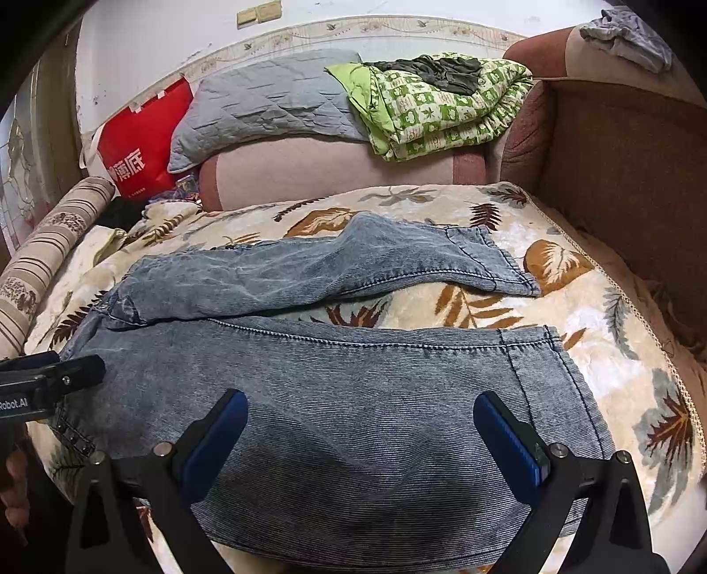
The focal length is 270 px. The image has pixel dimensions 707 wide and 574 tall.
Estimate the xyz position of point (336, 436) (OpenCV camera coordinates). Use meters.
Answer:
(-0.014, 0.080, 0.160)

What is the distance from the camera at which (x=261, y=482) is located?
13.5 centimetres

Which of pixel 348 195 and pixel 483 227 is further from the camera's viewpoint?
pixel 348 195

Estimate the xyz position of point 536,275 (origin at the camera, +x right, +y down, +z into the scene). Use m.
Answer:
(0.217, -0.043, 0.280)

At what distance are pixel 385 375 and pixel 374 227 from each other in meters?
0.177

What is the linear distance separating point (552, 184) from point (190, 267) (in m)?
0.751

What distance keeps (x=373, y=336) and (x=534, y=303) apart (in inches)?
6.98

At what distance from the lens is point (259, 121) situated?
0.521m

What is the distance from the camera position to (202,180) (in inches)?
24.59

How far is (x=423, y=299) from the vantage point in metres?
0.238

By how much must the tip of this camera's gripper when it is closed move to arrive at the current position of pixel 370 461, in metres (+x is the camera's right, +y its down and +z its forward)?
(0.006, 0.053, 0.015)

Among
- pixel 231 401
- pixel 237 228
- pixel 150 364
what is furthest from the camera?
pixel 237 228

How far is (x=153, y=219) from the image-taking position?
1.977 ft

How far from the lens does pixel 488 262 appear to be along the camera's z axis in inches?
11.15

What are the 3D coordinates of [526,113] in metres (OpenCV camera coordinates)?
(0.407, -0.479, 0.434)

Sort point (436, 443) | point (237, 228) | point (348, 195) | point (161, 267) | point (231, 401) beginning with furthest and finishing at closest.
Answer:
1. point (348, 195)
2. point (237, 228)
3. point (161, 267)
4. point (436, 443)
5. point (231, 401)

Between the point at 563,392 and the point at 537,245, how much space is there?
10.19 inches

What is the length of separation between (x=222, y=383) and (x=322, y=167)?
1.824 feet

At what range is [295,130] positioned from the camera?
1.797 ft

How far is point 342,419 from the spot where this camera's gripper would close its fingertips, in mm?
55

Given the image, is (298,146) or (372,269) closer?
(372,269)

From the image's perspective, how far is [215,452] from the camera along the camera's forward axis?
0.243 feet

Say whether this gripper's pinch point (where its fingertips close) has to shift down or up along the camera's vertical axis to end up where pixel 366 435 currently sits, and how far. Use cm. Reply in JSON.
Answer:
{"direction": "down", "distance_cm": 4.2}

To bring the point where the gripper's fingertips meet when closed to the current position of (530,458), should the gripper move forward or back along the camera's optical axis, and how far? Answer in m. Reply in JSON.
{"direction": "back", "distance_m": 0.068}

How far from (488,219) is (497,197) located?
0.144 metres

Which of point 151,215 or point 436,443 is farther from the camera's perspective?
point 151,215

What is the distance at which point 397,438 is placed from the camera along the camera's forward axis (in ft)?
0.508
